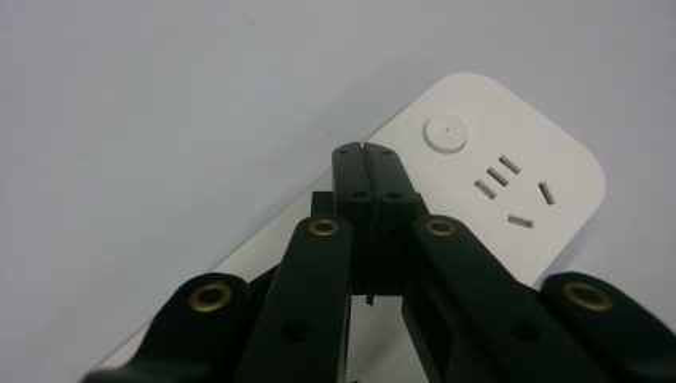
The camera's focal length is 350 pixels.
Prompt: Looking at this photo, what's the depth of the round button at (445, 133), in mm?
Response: Roughly 118 millimeters.

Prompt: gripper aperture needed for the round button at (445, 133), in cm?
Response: Around 1.5 centimeters, I'd say.

